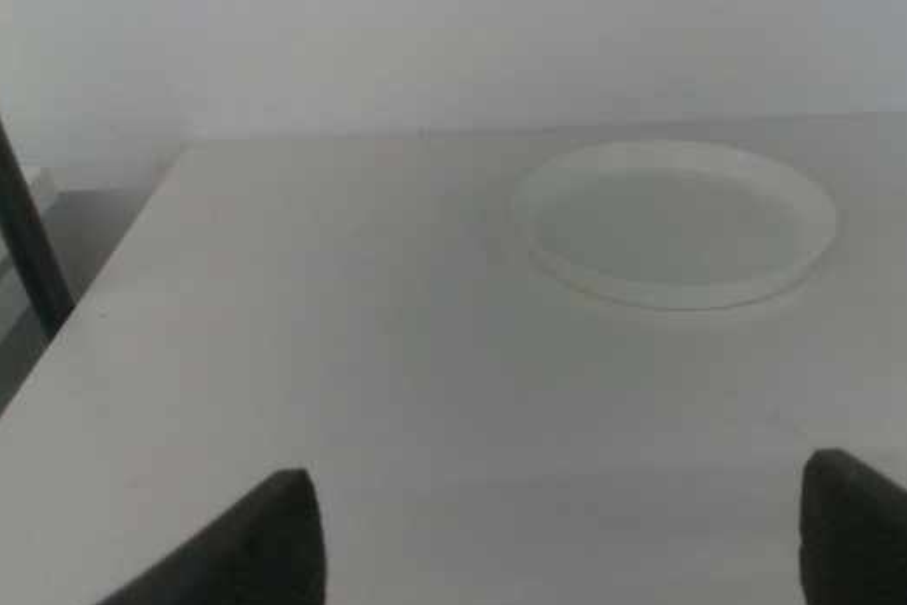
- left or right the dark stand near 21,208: left
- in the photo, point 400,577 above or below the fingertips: below
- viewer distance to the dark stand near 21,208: 37.9cm
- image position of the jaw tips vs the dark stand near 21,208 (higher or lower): lower
